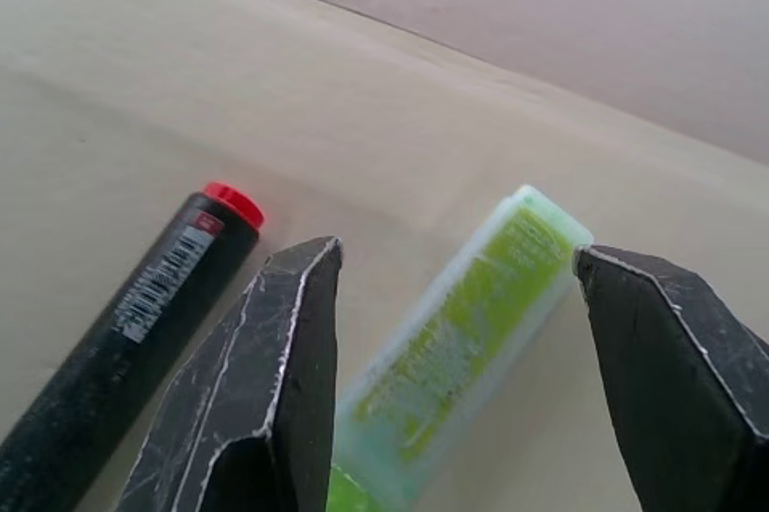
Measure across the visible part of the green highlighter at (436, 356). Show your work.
Real size ≈ 2.4 cm
Edge pixels: (400, 330), (491, 396)
Size in pixels = sqrt((491 - 400)^2 + (396 - 330)^2) = 112 px
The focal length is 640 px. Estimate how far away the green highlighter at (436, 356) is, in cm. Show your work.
Distance = focal length * real size / size in pixels = 640 * 2.4 / 112 = 13.7 cm
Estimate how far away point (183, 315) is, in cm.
13.7
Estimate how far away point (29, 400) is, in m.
0.142
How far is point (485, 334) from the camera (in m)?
0.134
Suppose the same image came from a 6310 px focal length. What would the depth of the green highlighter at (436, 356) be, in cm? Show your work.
Distance = focal length * real size / size in pixels = 6310 * 2.4 / 112 = 135.2 cm
